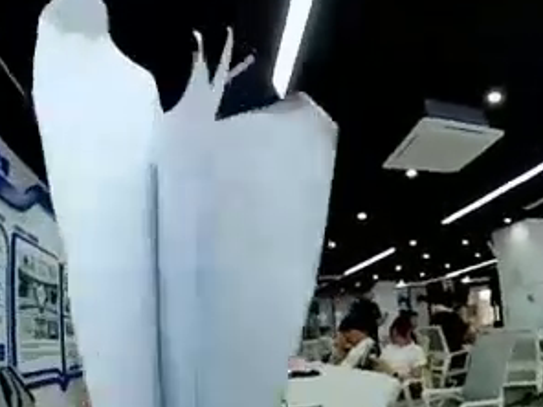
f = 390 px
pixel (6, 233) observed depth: 2.28 meters
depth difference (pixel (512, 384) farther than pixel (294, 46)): 0.33 meters
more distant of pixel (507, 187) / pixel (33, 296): Pixel (507, 187)
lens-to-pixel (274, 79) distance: 2.48 meters
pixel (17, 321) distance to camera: 2.22 meters
